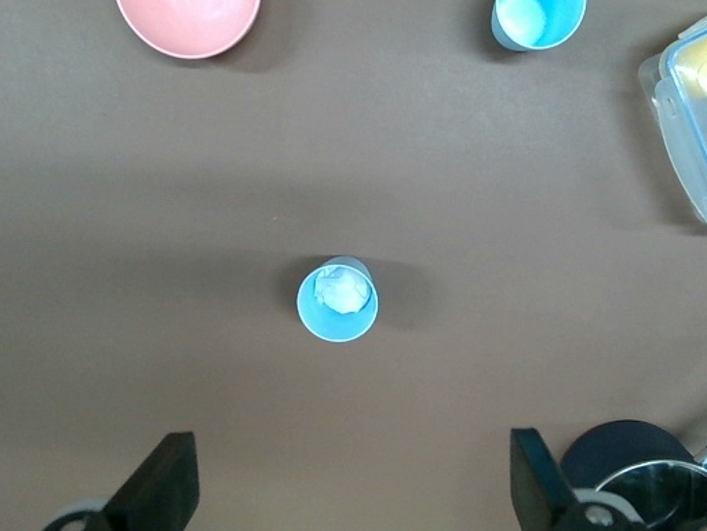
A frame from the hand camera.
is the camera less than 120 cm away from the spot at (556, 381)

yes

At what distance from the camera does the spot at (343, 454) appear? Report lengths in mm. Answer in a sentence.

Relative to the camera, the spot at (343, 454) sits at a depth of 637 mm.

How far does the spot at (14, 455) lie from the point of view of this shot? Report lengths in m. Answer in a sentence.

The z-distance from the camera to the spot at (14, 455) is 0.667 m.

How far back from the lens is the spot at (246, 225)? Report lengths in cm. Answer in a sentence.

Measured from the camera, the spot at (246, 225) is 57.8 cm away.

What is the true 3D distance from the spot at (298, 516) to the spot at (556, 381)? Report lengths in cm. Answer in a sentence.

The spot at (556, 381) lies at a distance from the spot at (298, 516) of about 34.9 cm.

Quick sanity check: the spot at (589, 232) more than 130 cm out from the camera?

no

